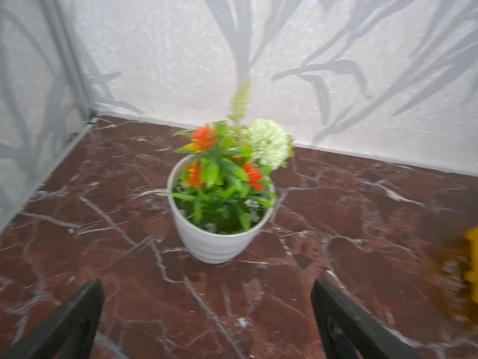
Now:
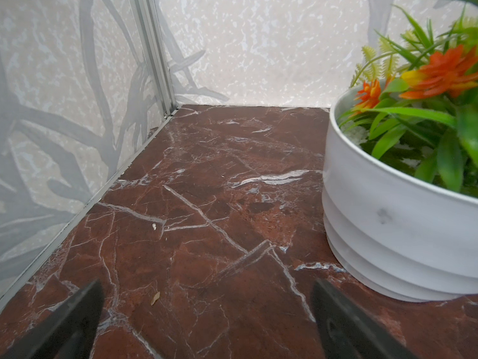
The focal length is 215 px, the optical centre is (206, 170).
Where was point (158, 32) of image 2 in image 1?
[74, 50]
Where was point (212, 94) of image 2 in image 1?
[129, 107]
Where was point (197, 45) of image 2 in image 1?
[113, 67]
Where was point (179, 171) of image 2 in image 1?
[94, 184]
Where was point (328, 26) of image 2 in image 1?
[213, 76]
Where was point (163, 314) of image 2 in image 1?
[77, 288]
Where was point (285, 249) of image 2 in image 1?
[160, 241]
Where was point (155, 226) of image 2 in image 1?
[71, 230]
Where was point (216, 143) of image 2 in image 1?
[127, 158]
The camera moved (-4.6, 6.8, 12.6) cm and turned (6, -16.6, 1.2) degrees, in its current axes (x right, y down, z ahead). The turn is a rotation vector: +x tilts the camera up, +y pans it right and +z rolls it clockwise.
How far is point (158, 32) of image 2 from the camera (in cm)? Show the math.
Same point in image 1: (74, 50)
Lens distortion: small, but non-square pixels can throw off triangulation
Depth ≈ 42.0 cm
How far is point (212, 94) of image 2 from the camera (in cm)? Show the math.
Same point in image 1: (129, 107)
Lens distortion: small
Corrected for the turn = (129, 107) rotated by (-6, 16.6, -1.2) degrees = (194, 135)
Disparity in y = 135 - 94 = 41 px
Pixels from centre = 135 - 170 = -35 px
Depth = (focal length · move down - pixels from centre · move ahead) / disparity = (215 · 6.8 - (-35) · 12.6) / 41 = (1462 - (-441)) / 41 = 1903 / 41 = 46.4 cm
